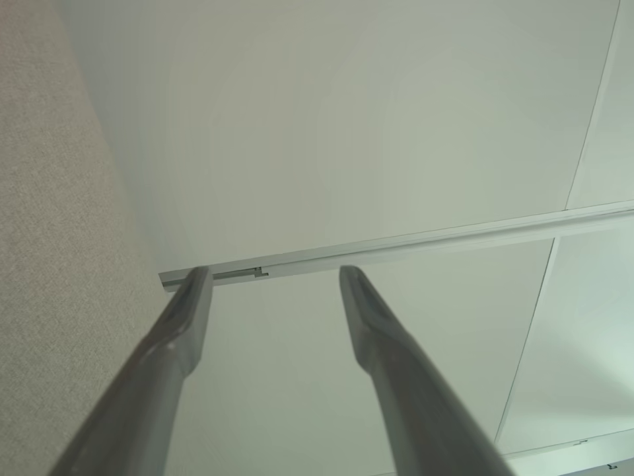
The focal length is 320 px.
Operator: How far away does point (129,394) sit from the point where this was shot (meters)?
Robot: About 0.060 meters.
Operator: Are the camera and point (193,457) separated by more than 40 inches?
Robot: No
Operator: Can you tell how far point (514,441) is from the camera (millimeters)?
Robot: Somewhere near 1289 millimeters.
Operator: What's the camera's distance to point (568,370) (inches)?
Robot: I'd say 44.7 inches.
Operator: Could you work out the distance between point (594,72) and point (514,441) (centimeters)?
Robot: They're about 130.6 centimeters apart.
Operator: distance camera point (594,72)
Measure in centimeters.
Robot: Close to 70.6 centimeters.
